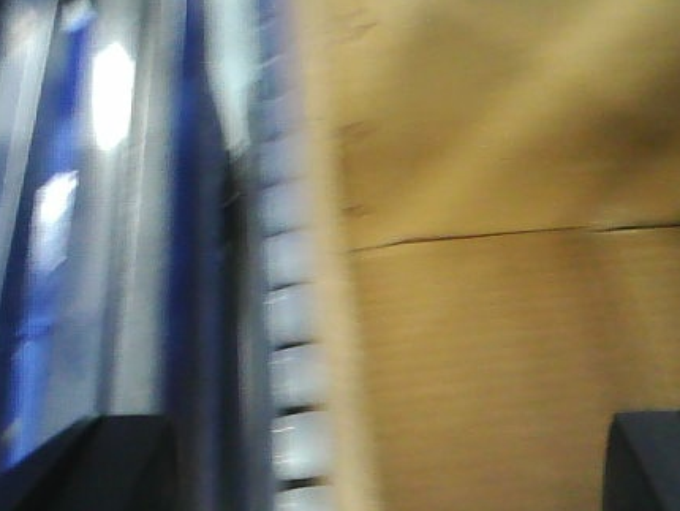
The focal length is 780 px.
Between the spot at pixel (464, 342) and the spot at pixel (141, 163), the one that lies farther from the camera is the spot at pixel (141, 163).
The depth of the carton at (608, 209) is sixteen inches.
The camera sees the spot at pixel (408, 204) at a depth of fifteen inches.
